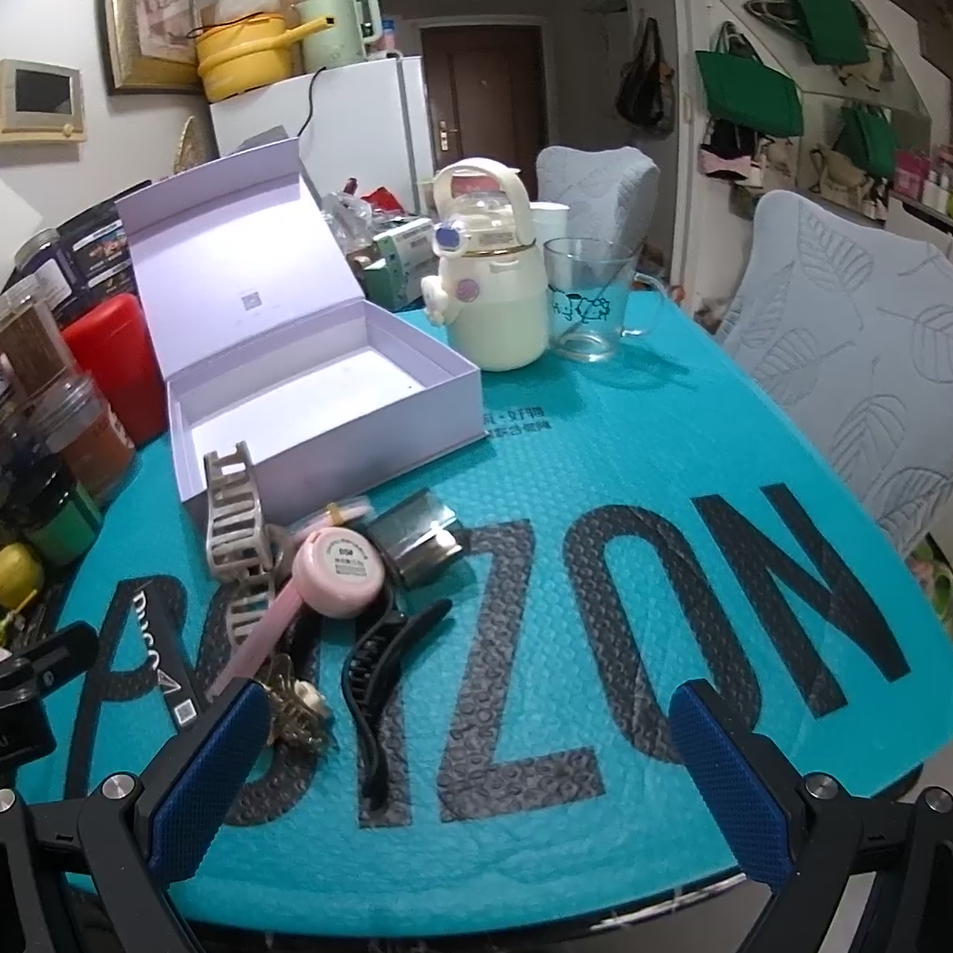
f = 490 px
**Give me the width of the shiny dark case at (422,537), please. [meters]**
0.045 m.

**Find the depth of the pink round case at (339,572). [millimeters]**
245 mm.

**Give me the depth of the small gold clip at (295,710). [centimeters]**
20.2 cm.

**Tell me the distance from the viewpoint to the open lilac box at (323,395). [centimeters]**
42.8 cm.

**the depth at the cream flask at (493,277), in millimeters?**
352 mm.

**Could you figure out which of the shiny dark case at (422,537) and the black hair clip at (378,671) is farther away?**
The shiny dark case.

